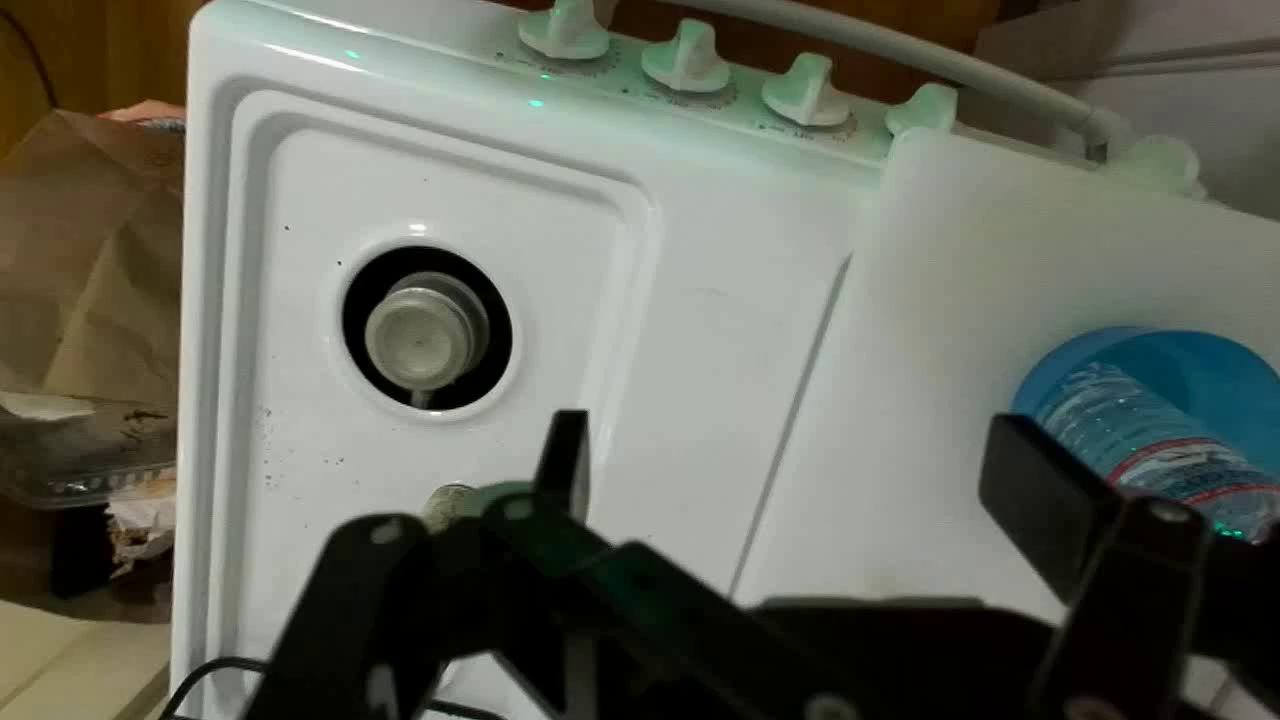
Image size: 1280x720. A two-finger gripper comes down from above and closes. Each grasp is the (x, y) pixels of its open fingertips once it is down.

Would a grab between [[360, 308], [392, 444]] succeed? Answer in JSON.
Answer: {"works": false, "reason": "slips"}

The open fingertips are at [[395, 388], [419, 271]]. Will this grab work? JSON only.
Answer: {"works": true}

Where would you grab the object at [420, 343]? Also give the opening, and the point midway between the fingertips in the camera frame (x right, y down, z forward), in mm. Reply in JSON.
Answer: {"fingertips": [[403, 262], [435, 407]], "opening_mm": 87, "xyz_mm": [-129, -15, 420]}

